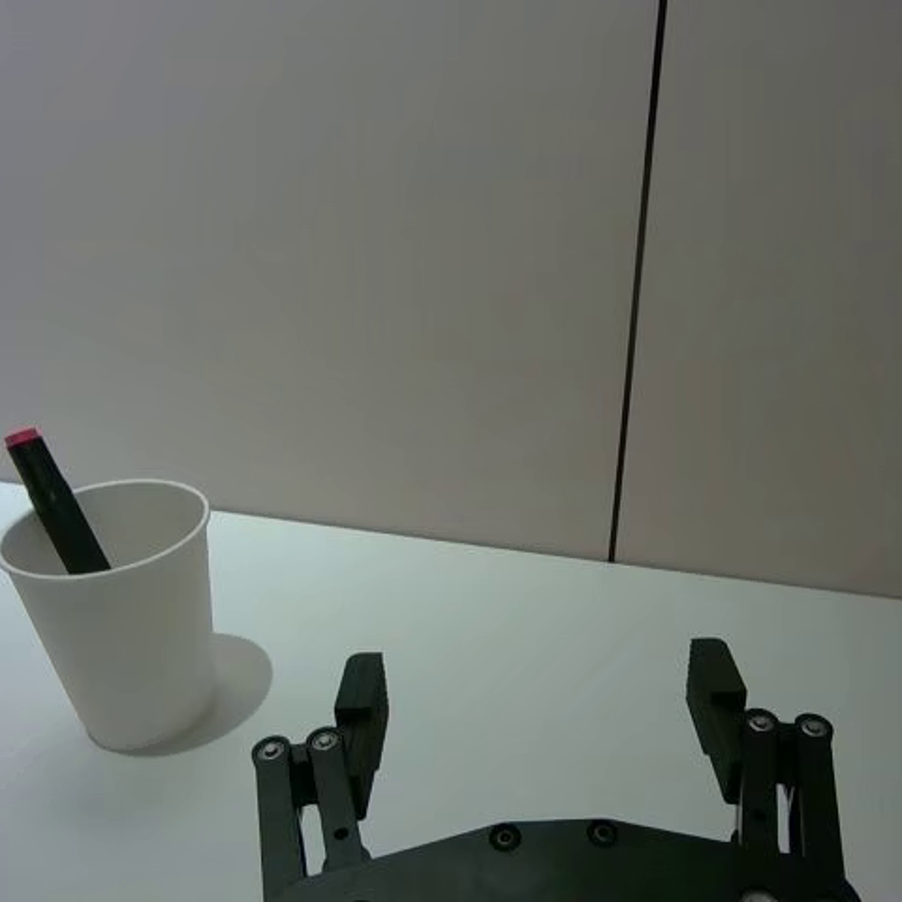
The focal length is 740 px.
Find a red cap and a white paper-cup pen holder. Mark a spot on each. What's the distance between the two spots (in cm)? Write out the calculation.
Red cap: pixel (23, 438), depth ≈ 34.3 cm
White paper-cup pen holder: pixel (117, 611), depth ≈ 31.6 cm
Gap in the image plane ≈ 9.5 cm
Depth gap = 34.3 − 31.6 = 2.7 cm
Distance = √(gap in the image plane² + depth gap²) = √(9.5² + 2.7²) = 9.9 cm
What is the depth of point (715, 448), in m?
0.478
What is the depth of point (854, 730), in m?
0.397
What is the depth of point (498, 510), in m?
0.530
